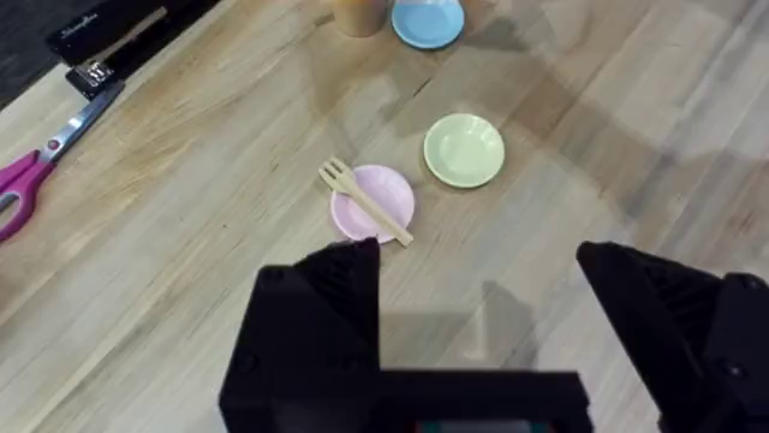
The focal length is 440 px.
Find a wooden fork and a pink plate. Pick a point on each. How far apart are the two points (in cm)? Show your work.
Wooden fork: pixel (338, 175), depth ≈ 41.7 cm
Pink plate: pixel (382, 182), depth ≈ 42.5 cm
Offset across the image ≈ 4.3 cm
Depth offset = 42.5 − 41.7 = 0.8 cm
Total distance = √(offset across the image² + depth offset²) = √(4.3² + 0.8²) = 4.4 cm
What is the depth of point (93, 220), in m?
0.417
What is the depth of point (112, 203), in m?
0.422
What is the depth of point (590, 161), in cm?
44.1
